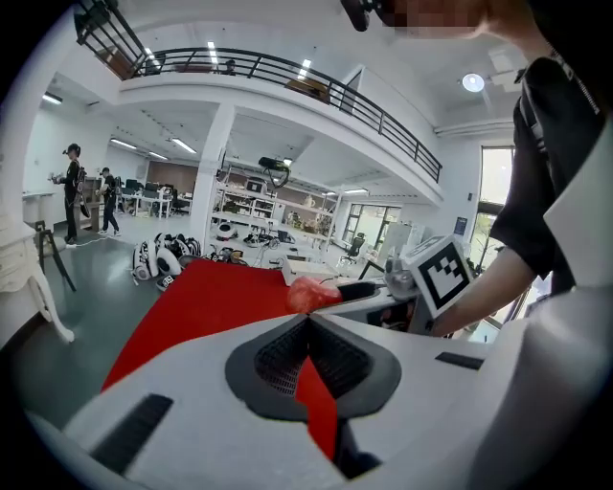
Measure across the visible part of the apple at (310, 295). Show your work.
True span ≈ 7.5 cm
Edge pixels: (287, 295), (341, 295)
Span in pixels = 341 - 287 = 54 px
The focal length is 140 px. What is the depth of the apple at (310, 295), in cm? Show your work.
Depth = focal length × true span / span in pixels = 140 × 7.5 / 54 = 19.4 cm
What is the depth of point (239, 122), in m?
2.363
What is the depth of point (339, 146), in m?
2.222
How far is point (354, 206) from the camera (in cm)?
571.1
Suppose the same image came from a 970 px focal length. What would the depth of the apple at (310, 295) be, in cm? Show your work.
Depth = focal length × true span / span in pixels = 970 × 7.5 / 54 = 134.7 cm
